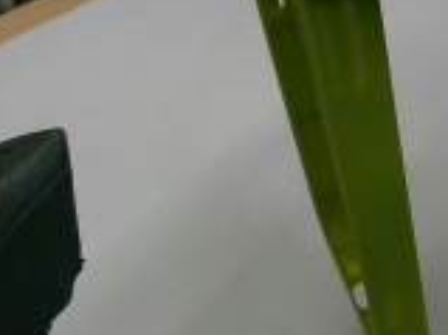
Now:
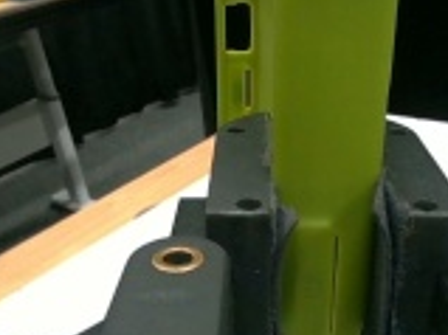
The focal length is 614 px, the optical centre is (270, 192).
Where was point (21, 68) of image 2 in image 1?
out of view
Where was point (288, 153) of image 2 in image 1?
moved
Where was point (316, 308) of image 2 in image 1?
moved
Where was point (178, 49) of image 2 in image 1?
out of view
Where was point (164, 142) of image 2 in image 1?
out of view
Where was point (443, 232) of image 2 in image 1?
on the gripper
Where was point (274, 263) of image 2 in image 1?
on the gripper
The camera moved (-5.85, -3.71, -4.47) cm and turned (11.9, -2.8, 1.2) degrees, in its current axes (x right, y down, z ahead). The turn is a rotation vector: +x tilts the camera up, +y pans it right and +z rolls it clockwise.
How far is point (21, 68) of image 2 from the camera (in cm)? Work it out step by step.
In image 1: out of view, so can't triangulate
Estimated depth ≈ 197.4 cm
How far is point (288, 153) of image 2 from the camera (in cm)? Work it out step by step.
In image 1: it moved, so can't triangulate
Estimated depth ≈ 8.7 cm
